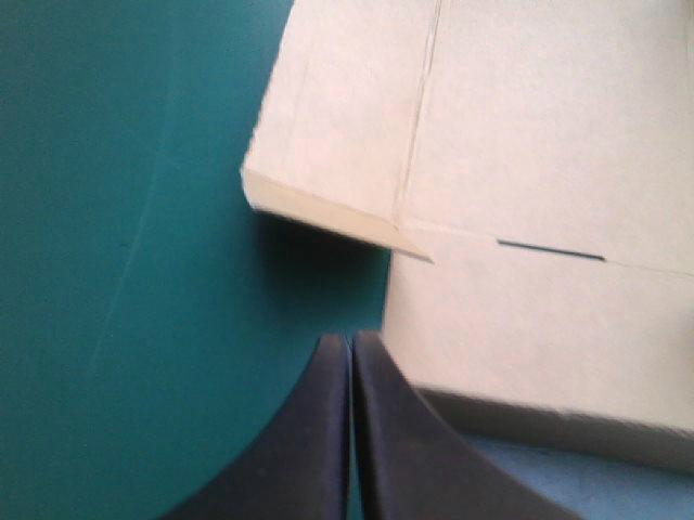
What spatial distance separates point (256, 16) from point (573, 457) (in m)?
0.349

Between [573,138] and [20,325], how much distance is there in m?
0.351

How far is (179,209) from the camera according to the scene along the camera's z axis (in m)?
0.337

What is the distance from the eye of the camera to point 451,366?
0.944 feet

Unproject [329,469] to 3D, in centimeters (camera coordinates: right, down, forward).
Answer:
(-0.2, 3.0, 6.8)

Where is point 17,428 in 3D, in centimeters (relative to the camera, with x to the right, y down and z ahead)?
(-17.3, 10.4, 28.9)

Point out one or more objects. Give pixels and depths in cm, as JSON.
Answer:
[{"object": "box", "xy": [519, 161], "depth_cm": 33.5}]

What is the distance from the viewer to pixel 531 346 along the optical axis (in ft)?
0.950

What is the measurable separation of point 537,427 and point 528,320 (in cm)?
5.5

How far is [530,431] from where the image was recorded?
273mm

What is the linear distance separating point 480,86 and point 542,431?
0.712 ft

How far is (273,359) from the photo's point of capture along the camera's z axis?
0.295m

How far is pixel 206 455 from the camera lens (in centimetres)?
27.7

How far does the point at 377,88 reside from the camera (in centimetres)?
36.5

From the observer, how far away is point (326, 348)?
106 mm
